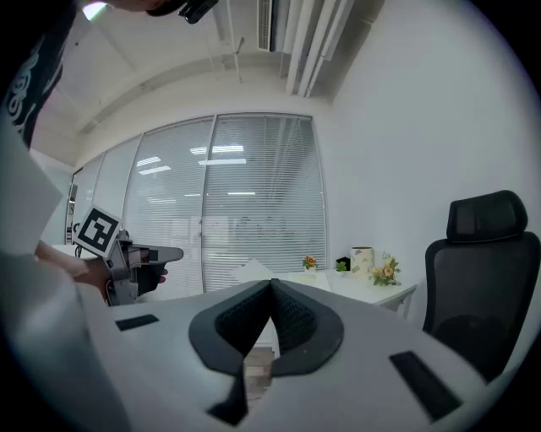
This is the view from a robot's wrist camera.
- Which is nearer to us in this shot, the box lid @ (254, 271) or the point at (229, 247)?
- The box lid @ (254, 271).
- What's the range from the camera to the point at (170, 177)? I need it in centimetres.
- 99.5 cm.
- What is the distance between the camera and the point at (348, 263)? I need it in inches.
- 37.8 in.
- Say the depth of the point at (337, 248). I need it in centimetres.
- 101.7 cm.
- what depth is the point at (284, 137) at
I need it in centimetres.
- 115.6 cm.
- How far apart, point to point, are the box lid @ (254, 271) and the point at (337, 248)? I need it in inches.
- 28.9 in.
